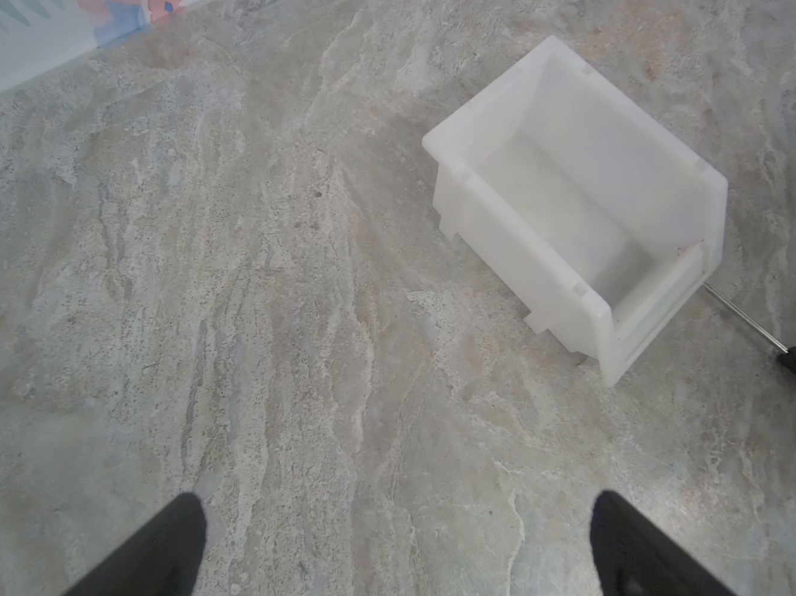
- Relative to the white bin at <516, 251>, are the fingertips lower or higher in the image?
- lower
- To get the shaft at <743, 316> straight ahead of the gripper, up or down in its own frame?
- down
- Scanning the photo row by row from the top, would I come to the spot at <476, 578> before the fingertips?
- no
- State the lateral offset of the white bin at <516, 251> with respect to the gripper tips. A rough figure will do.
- right: 70 millimetres
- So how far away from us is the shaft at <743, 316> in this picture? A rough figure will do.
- 282 millimetres
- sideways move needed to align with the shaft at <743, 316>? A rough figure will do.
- right: 242 millimetres
